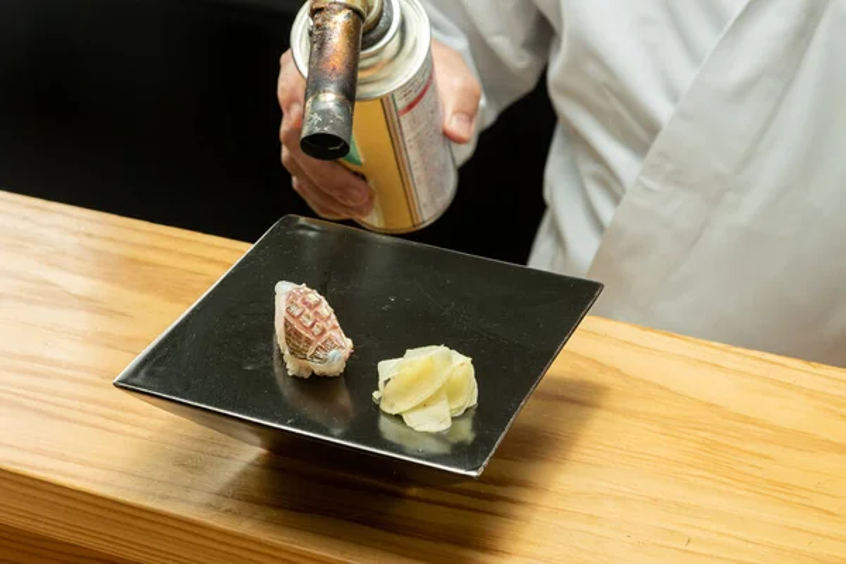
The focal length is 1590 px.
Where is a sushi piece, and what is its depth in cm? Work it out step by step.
Position in the image: (309, 333)
Opposite edges: (284, 281), (330, 375)
Apparent size = √((330 − 284)² + (375 − 281)²) = 105 px
True size ≈ 5.7 cm
Depth = focal length × true size ÷ apparent size = 1590 × 5.7 ÷ 105 = 86.3 cm
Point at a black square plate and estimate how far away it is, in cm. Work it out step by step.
Position in the image: (381, 326)
Opposite edges: (114, 381), (575, 326)
Apparent size = √((575 − 114)² + (381 − 326)²) = 464 px
True size ≈ 25.9 cm
Depth = focal length × true size ÷ apparent size = 1590 × 25.9 ÷ 464 = 88.8 cm
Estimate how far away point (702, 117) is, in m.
1.16
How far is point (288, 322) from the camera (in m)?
0.85
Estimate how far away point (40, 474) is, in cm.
86.5
